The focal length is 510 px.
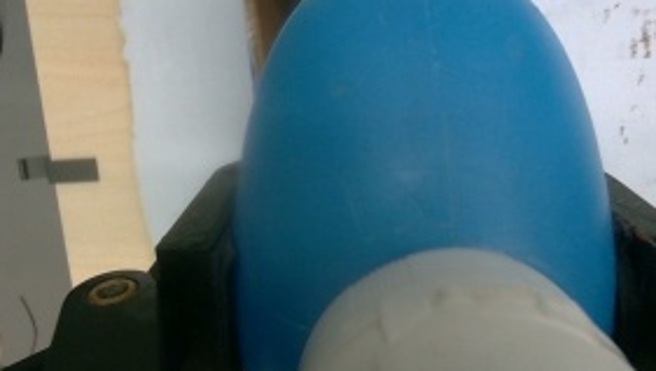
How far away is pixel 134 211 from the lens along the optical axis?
473 mm

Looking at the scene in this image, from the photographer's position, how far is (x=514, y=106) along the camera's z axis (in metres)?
0.074

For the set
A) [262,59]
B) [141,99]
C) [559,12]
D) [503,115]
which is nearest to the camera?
[503,115]

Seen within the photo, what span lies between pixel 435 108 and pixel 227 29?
0.381m

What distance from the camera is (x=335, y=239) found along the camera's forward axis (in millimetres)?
72

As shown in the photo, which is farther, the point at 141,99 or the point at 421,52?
the point at 141,99

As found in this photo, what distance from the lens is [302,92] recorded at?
3.10 inches

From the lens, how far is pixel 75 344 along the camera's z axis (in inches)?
2.49

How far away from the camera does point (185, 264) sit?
77 millimetres

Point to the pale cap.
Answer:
(470, 358)

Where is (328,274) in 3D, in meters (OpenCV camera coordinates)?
(0.000, 0.012, 0.071)

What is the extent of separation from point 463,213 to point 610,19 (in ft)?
1.363

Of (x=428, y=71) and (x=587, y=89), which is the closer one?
(x=428, y=71)

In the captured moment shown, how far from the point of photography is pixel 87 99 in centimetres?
45.2

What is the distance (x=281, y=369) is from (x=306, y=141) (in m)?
0.034

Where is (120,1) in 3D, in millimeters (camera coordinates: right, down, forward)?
(-173, -155, 426)

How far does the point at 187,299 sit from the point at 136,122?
15.91 inches

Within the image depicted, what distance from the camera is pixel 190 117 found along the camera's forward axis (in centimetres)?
44.2
